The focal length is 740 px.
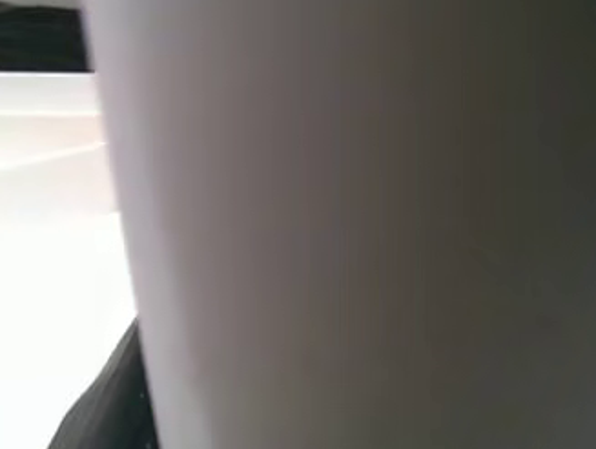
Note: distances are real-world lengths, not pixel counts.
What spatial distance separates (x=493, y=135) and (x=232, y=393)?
0.099 ft

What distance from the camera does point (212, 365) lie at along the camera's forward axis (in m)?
0.06

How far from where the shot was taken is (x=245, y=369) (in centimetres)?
6.0

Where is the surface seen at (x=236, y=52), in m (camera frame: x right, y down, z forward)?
(-0.004, -0.012, 0.050)

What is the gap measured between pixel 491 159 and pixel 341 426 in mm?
24

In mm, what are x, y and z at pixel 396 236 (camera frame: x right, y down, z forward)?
(7, 1, 50)

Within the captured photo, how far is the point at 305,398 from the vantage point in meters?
0.06

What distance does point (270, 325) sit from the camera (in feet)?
0.19

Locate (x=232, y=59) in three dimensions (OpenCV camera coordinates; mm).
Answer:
(-4, -11, 50)

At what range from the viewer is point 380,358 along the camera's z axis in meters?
0.06

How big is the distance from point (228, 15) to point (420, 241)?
0.065 feet

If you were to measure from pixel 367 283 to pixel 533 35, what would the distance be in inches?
0.79

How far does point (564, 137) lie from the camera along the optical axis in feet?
0.15

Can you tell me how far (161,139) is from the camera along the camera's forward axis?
0.187ft

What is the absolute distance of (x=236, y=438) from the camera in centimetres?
6.2

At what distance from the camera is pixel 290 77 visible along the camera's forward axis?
0.160ft

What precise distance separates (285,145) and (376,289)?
0.01m
